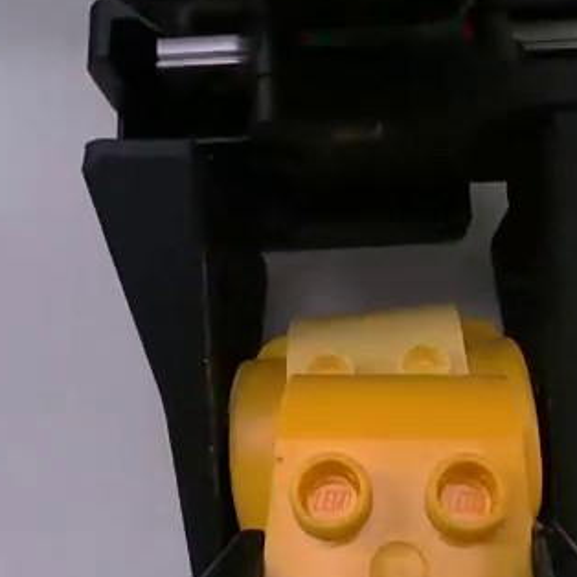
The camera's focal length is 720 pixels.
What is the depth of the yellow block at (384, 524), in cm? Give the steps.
True size ≈ 3.3 cm
Edge pixels: (262, 527), (531, 521)
Size in pixels = √((531 − 262)² + (527 − 521)²) = 269 px
Depth = focal length × true size / size in pixels = 720 × 3.3 / 269 = 8.8 cm
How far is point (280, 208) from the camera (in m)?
0.155
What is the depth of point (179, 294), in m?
0.120
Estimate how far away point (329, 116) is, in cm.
11.9
